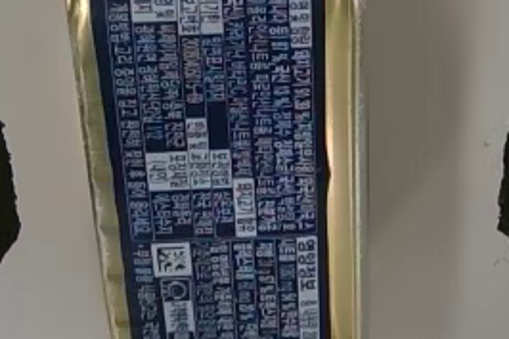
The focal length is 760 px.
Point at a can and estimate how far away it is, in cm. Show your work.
Pixel: (215, 27)
Endpoints: (84, 145), (363, 142)
Apparent size = √((363 - 84)² + (145 - 142)²) = 279 px
True size ≈ 5.0 cm
Depth = focal length · true size / apparent size = 760 · 5.0 / 279 = 13.6 cm
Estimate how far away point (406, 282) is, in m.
0.213
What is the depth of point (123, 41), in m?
0.128
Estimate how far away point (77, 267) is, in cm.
20.1
